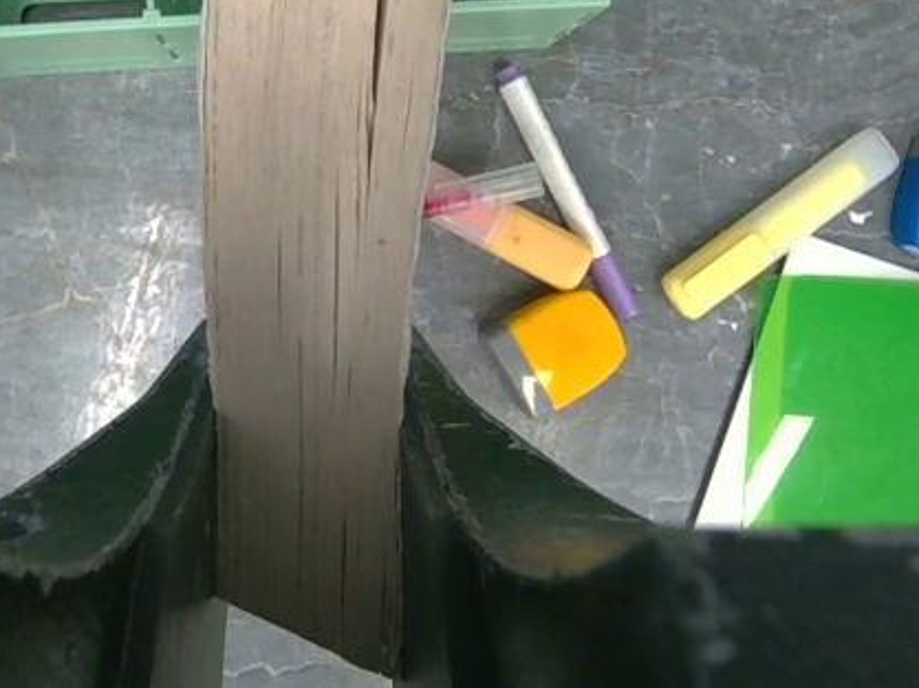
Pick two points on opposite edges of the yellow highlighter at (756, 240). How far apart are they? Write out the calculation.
Physical size ≈ 12.1 cm
Edges: (672, 303), (890, 142)
Size in the image = √((890 - 672)² + (303 - 142)²) = 271 px
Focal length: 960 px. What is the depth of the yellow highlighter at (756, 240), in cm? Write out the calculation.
Depth = focal length · physical size / size in the image = 960 · 12.1 / 271 = 42.9 cm
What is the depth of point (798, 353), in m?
0.425
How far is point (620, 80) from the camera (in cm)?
42.7
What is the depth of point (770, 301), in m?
0.428
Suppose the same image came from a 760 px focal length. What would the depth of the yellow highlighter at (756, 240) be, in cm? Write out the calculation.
Depth = focal length · physical size / size in the image = 760 · 12.1 / 271 = 33.9 cm
